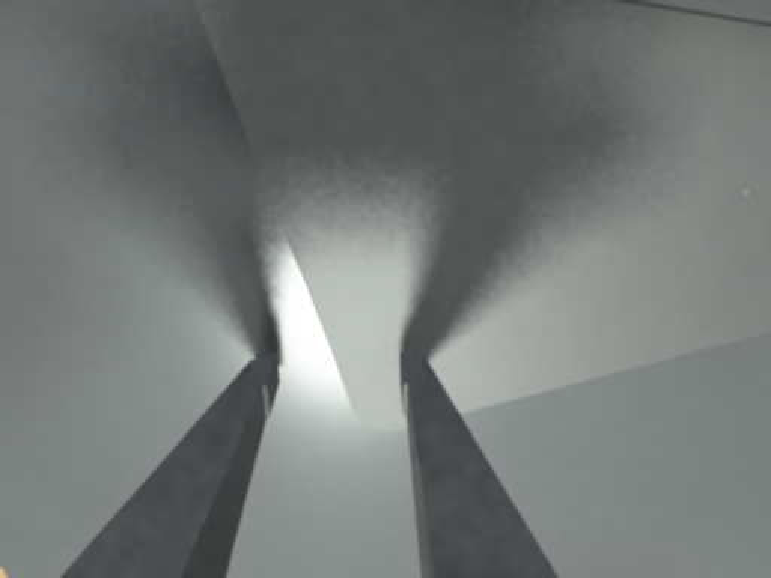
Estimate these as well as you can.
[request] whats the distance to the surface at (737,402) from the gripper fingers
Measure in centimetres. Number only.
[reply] 13.0
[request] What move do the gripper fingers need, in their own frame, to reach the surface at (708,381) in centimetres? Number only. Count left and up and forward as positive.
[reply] [-11.7, -1.0, +0.5]
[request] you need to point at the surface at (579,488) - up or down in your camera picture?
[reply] down
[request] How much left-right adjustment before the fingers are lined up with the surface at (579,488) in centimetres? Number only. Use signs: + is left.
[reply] -8.1
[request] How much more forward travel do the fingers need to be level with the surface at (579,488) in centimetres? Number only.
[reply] 0.5
